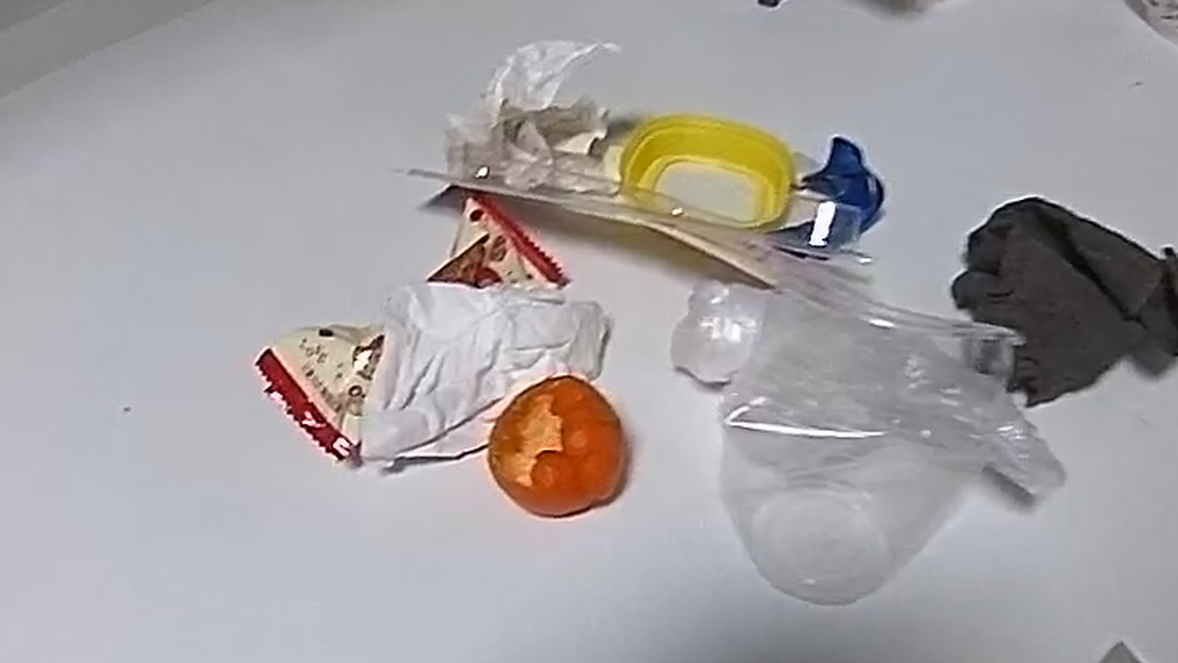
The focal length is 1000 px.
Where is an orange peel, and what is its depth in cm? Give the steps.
Location: (554, 444)
Endpoints: (494, 483), (621, 419)
Size in pixels = √((621 − 494)² + (483 − 419)²) = 142 px
Actual size ≈ 4.4 cm
Distance = focal length × actual size ÷ size in pixels = 1000 × 4.4 ÷ 142 = 31.0 cm
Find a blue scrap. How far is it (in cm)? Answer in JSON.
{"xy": [845, 184], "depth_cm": 39.4}
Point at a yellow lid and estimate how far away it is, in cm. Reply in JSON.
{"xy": [709, 171], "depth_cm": 42.0}
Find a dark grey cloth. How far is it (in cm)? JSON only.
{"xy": [1082, 294], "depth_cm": 31.1}
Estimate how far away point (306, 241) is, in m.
0.410
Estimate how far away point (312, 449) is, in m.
0.343
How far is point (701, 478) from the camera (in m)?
0.325
